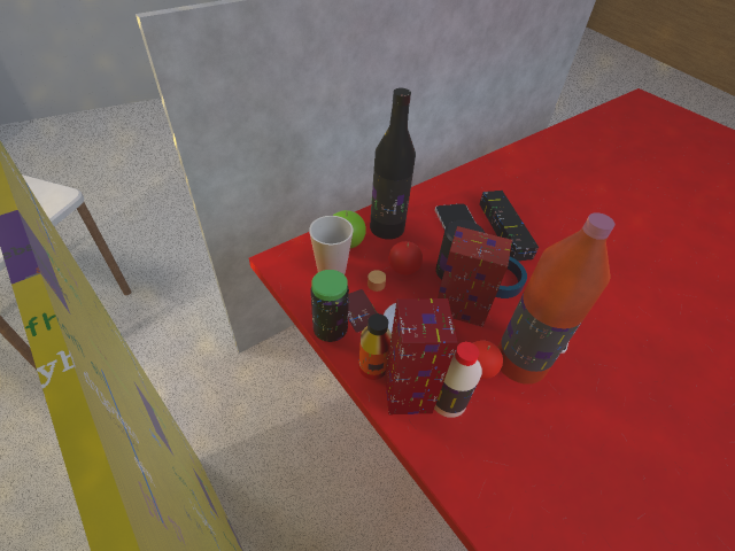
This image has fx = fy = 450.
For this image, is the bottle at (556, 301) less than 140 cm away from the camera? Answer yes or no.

yes

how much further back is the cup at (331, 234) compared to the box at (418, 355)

29.0 cm

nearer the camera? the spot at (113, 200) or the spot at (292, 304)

the spot at (292, 304)

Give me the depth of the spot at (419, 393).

63.1 cm

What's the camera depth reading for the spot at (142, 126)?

246.9 cm

